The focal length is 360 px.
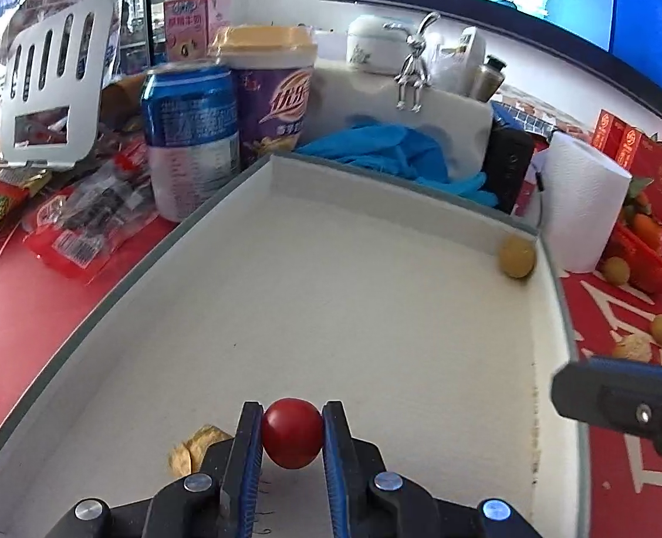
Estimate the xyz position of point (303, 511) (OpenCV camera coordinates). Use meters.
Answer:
(-0.008, 0.085, 0.107)

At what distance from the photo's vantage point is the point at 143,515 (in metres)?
0.06

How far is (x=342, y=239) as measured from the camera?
238mm

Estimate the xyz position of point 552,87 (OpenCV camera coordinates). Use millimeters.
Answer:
(1142, -967, 1419)

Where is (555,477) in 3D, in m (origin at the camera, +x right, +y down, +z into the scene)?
(0.096, 0.079, 0.109)

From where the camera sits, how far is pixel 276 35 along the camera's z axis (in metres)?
0.21

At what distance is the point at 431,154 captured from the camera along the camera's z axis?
0.27m

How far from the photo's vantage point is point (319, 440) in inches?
4.02

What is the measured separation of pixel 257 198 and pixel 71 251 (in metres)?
0.14

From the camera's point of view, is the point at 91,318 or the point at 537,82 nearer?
the point at 91,318

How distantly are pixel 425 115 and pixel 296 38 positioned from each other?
0.373ft

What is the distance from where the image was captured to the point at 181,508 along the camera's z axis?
0.06 m

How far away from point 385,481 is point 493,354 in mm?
131

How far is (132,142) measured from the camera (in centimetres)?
27.0

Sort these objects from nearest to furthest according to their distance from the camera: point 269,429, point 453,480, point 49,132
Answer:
point 269,429, point 453,480, point 49,132

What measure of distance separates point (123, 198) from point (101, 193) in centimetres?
1.8

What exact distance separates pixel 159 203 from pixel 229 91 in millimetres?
91

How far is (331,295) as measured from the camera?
0.642 feet

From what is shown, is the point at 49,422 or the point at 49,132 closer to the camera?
the point at 49,422

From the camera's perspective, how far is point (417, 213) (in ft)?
0.82

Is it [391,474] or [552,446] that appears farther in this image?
[552,446]

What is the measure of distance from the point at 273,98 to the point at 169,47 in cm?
11.6

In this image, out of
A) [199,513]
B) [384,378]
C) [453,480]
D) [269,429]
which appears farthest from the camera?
[384,378]
